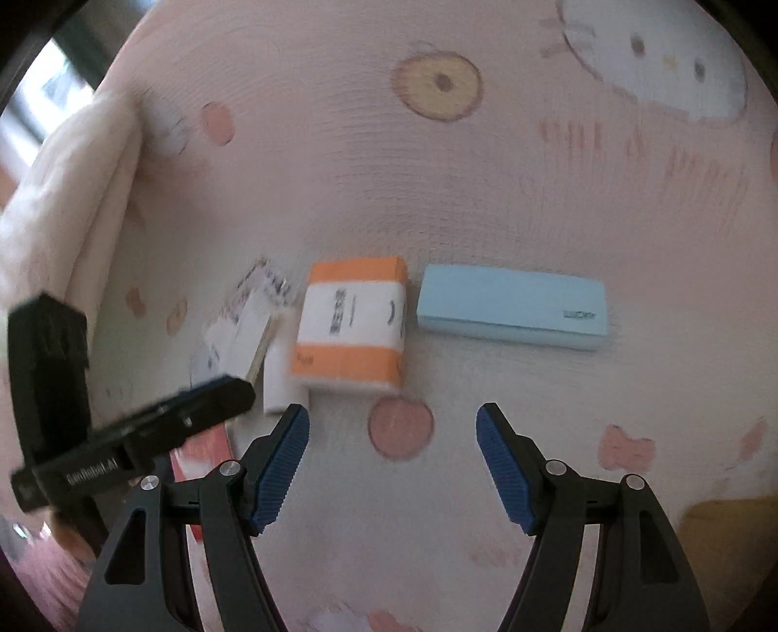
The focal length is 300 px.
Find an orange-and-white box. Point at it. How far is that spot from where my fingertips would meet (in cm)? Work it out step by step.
Where the fingertips would meet: at (394, 410), depth: about 12.9 cm
Orange-and-white box: at (352, 323), depth: about 23.8 cm
Ahead = object depth - fingertip depth = 23.8 - 12.9 = 10.9 cm
Right of the fingertips: about -3.2 cm
Down from the fingertips: about -4.0 cm
Straight-line distance = sqrt(ahead^2 + right^2 + down^2) = sqrt(10.9^2 + (-3.2)^2 + (-4.0)^2) = 12.0 cm
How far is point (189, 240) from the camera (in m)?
0.441
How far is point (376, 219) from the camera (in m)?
0.284
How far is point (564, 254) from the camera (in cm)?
22.6
